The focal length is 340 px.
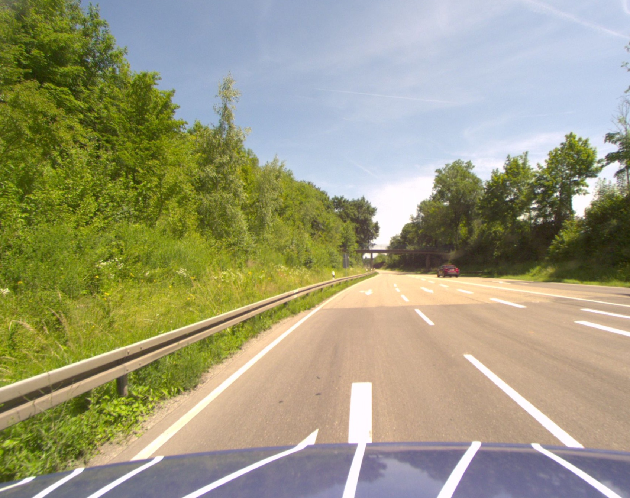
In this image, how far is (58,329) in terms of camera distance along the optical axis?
7158mm

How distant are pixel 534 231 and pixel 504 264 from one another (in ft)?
27.5

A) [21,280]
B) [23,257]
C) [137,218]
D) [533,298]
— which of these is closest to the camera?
[21,280]

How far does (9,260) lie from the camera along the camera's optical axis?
8.45 metres

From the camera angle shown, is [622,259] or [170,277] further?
[622,259]

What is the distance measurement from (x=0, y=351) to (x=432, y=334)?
7765 millimetres

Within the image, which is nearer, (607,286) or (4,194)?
(4,194)

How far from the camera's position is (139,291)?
10599mm

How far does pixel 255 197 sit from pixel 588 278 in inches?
1079

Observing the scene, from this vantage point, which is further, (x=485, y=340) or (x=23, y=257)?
(x=23, y=257)

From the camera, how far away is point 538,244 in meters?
35.4

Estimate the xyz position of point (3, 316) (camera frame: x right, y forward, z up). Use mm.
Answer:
(-5477, 6881, -1246)

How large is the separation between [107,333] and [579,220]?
4252 centimetres

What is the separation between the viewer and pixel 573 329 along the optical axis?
715 cm

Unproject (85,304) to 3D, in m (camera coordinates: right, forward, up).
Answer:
(-5.37, 8.91, -1.37)

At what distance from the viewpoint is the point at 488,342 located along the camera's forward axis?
6.57 meters

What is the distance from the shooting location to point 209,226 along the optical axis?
73.7ft

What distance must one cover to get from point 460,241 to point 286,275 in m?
52.0

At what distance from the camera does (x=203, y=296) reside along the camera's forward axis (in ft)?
42.8

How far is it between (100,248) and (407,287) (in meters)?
18.3

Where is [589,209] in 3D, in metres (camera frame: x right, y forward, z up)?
(23.34, 25.90, 3.38)

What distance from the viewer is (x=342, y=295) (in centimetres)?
1972

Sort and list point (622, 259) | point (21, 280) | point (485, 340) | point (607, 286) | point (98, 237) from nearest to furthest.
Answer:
point (485, 340)
point (21, 280)
point (98, 237)
point (607, 286)
point (622, 259)
